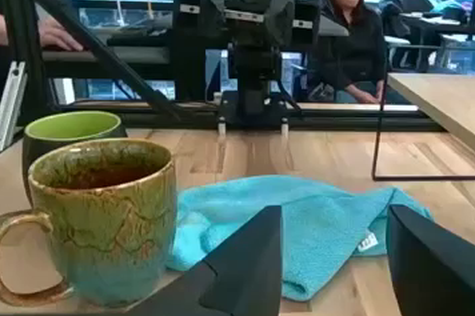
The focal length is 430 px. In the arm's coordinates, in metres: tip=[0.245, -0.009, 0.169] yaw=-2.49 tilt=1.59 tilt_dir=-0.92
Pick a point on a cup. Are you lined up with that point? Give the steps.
Cup: pixel (79, 202)
Spot straight below the gripper: below the picture
Gap right in the picture ≈ -0.147 m
Gap up in the picture ≈ 0.154 m
Picture right, in the arm's axes = (cos(yaw), sin(yaw)) = (cos(-2.49), sin(-2.49)) = (-0.795, -0.606)
Picture up, in the arm's axes = (-sin(yaw), cos(yaw)) = (0.606, -0.795)
Move = gap right × picture right + gap up × picture up = -0.147 × (-0.795, -0.606) + 0.154 × (0.606, -0.795) = (0.210, -0.033) m
Target = tip + move = (0.245, -0.009) + (0.210, -0.033) = (0.455, -0.042) m
Length of the move = √(0.210² + (-0.033)²) = 0.213 m
Lined up (within 0.02 m)? 0.213 ≥ 0.02, so no
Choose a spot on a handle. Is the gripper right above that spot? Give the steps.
Handle: pixel (55, 294)
Spot straight below the gripper: below the picture
Gap right in the picture ≈ -0.169 m
Gap up in the picture ≈ 0.149 m
Picture right, in the arm's axes = (cos(yaw), sin(yaw)) = (cos(-2.49), sin(-2.49)) = (-0.795, -0.606)
Picture up, in the arm's axes = (-sin(yaw), cos(yaw)) = (0.606, -0.795)
Move = gap right × picture right + gap up × picture up = -0.169 × (-0.795, -0.606) + 0.149 × (0.606, -0.795) = (0.225, -0.016) m
Target = tip + move = (0.245, -0.009) + (0.225, -0.016) = (0.470, -0.025) m
Length of the move = √(0.225² + (-0.016)²) = 0.226 m
Lined up (within 0.02 m)? 0.226 ≥ 0.02, so no
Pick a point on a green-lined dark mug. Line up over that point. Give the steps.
Green-lined dark mug: pixel (60, 130)
Spot straight below the gripper: below the picture
Gap right in the picture ≈ -0.242 m
Gap up in the picture ≈ 0.311 m
Picture right, in the arm's axes = (cos(yaw), sin(yaw)) = (cos(-2.49), sin(-2.49)) = (-0.795, -0.606)
Picture up, in the arm's axes = (-sin(yaw), cos(yaw)) = (0.606, -0.795)
Move = gap right × picture right + gap up × picture up = -0.242 × (-0.795, -0.606) + 0.311 × (0.606, -0.795) = (0.381, -0.101) m
Target = tip + move = (0.245, -0.009) + (0.381, -0.101) = (0.626, -0.110) m
Length of the move = √(0.381² + (-0.101)²) = 0.394 m
Lined up already (within 0.02 m)? 0.394 ≥ 0.02, so no
